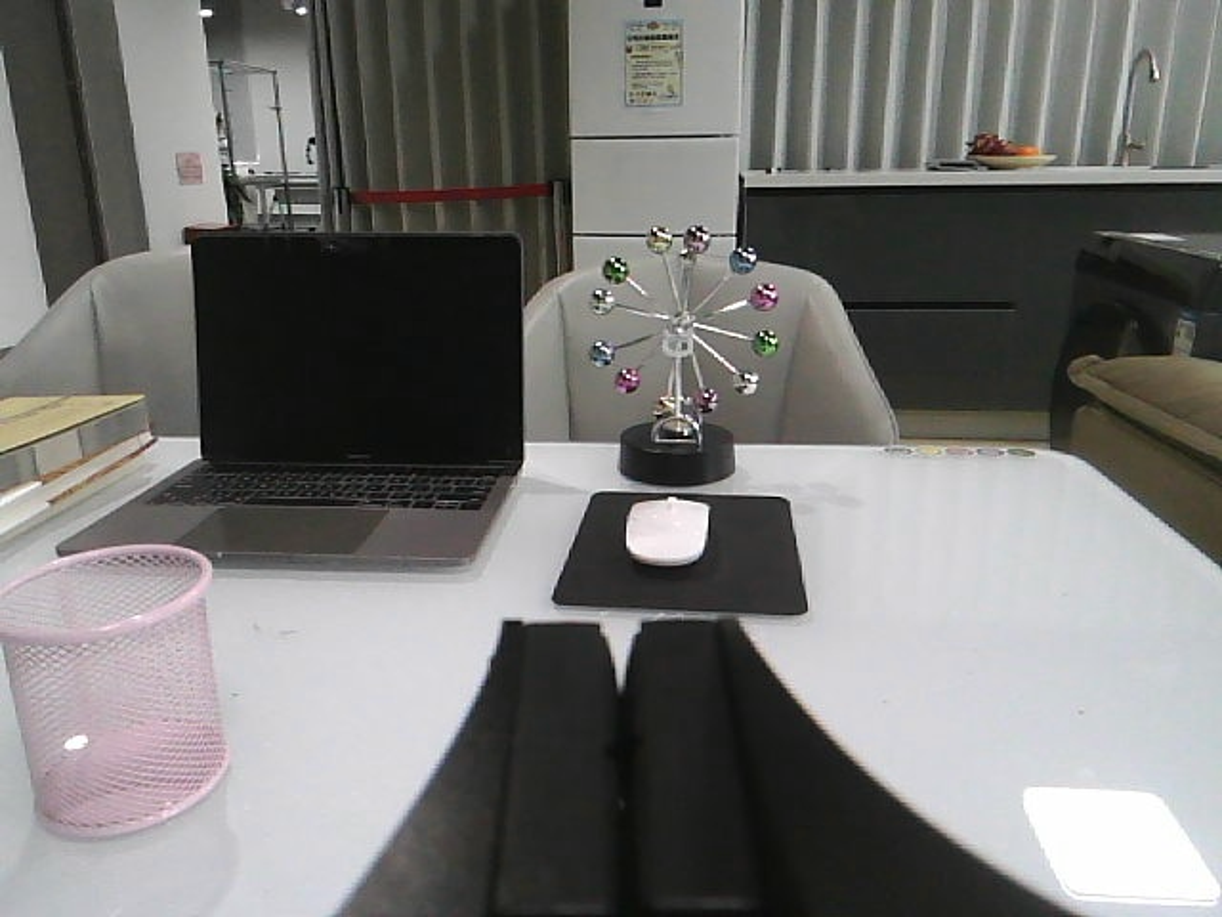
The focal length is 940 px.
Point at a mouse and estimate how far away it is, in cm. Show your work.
Pixel: (669, 530)
Edge pixels: (626, 527), (706, 535)
Span in pixels = sqrt((706 - 626)**2 + (535 - 527)**2) = 80 px
True span ~ 5.7 cm
Distance from the camera = focal length * true span / span in pixels = 940 * 5.7 / 80 = 67.0 cm
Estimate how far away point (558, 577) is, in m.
0.641
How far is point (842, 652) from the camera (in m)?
0.542
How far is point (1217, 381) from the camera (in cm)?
138.4
